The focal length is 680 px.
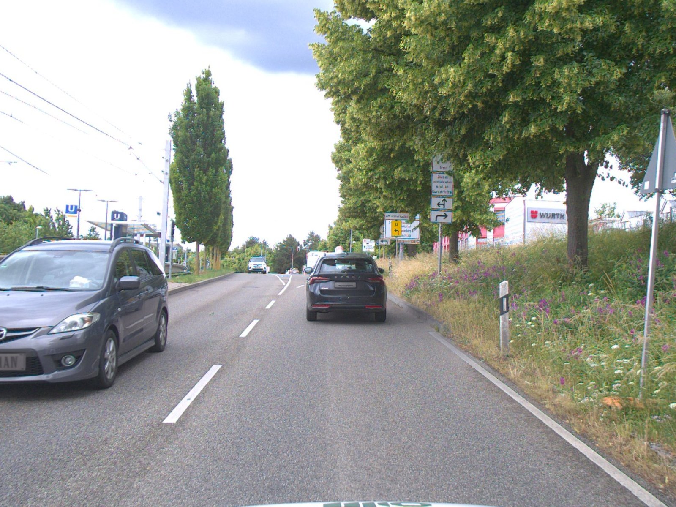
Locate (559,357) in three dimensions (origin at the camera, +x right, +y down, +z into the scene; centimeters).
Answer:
(277, 124, 853)

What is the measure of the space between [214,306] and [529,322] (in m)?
10.2

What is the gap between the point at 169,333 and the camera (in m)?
10.8

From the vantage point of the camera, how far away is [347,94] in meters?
14.4

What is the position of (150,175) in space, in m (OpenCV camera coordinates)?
(-10.57, -4.21, 38.40)

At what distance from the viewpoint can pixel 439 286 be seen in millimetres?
16602

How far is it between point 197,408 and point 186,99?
38012 millimetres

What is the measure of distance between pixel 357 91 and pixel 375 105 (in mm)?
488

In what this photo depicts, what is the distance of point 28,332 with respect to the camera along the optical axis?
24.6 ft

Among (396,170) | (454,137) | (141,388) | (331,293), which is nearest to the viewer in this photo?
(141,388)

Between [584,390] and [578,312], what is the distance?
8.11 feet

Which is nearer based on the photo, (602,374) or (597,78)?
(602,374)

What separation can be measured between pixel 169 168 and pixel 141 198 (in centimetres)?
3264

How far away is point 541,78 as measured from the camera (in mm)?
10625

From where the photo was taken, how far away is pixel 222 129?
139 ft

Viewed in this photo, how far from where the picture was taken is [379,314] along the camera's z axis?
47.9ft

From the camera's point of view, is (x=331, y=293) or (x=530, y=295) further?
(x=331, y=293)

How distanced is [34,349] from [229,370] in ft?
7.75

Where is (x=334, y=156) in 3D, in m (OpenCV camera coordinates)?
(-0.23, -6.03, 44.20)

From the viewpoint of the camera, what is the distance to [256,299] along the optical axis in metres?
21.6

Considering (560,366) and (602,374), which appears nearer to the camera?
(602,374)

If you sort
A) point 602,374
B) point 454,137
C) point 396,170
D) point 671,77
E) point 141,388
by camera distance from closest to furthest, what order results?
point 602,374
point 141,388
point 671,77
point 454,137
point 396,170

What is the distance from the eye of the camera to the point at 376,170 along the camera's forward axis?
2704cm
